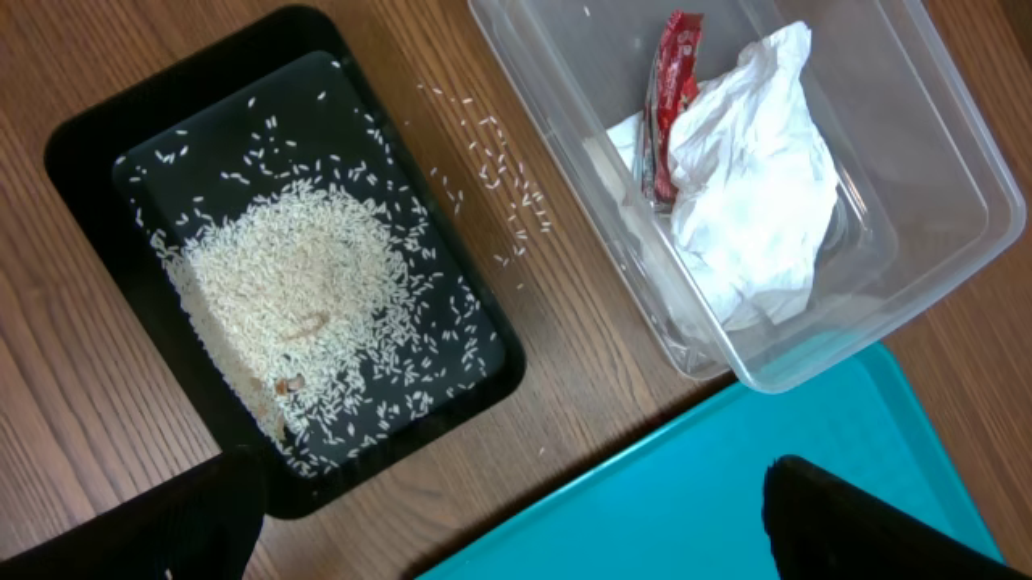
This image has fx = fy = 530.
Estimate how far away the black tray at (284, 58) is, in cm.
33.7
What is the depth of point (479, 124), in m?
0.357
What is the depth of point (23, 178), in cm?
32.5
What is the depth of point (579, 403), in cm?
36.6
